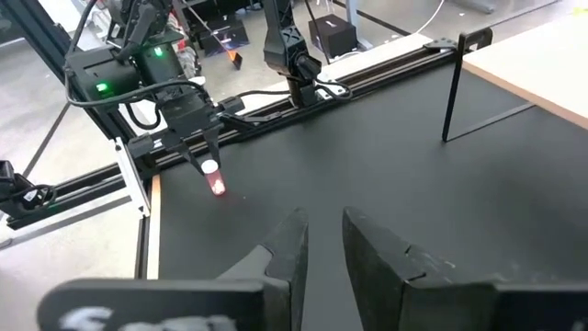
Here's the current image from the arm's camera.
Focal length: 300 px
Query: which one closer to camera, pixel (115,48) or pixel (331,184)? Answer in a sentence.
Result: Pixel (115,48) and pixel (331,184) differ in depth, and the closer of them is pixel (115,48).
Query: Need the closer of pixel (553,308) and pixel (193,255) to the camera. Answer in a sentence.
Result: Comparing pixel (553,308) with pixel (193,255), the nearer to the camera is pixel (553,308).
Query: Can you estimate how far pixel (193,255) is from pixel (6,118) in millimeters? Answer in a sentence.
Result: The real-world distance between pixel (6,118) and pixel (193,255) is approximately 4188 mm.
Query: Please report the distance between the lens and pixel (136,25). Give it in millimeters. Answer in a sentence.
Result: The distance between the camera and pixel (136,25) comes out to 354 mm.
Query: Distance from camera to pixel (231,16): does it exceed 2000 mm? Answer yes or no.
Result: yes
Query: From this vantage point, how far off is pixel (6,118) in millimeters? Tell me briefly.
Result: The range from the camera to pixel (6,118) is 3249 mm.
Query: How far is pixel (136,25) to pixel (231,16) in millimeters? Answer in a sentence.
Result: Pixel (231,16) lies at a distance from pixel (136,25) of about 3689 mm.
